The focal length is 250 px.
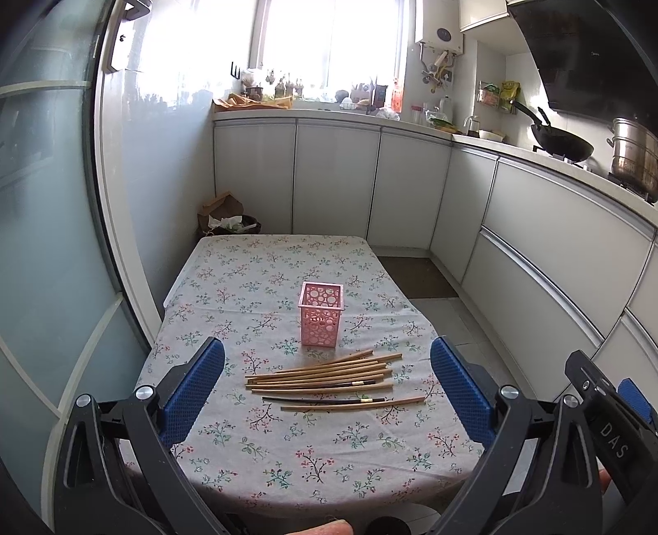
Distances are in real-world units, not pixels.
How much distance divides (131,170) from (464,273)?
52.97 inches

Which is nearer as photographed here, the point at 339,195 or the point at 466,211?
the point at 466,211

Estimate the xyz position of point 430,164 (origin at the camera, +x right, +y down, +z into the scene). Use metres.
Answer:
(0.530, -0.551, 1.174)

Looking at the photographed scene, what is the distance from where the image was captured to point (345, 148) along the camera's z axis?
1110 mm

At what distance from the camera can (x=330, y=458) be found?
285 mm

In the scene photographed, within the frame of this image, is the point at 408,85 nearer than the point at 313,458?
No

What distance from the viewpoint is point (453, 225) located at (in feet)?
3.877

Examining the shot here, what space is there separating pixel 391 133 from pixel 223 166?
835mm

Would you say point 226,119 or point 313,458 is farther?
point 226,119

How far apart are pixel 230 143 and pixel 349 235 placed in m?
0.776

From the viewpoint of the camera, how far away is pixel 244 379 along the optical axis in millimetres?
391

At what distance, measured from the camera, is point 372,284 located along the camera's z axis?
0.676 metres

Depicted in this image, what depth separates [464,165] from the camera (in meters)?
1.040

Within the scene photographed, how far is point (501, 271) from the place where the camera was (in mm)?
834

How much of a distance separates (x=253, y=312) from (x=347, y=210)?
87.7cm

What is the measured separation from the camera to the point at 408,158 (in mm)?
1154

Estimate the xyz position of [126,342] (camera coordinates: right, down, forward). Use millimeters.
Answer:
(-379, 136, 346)
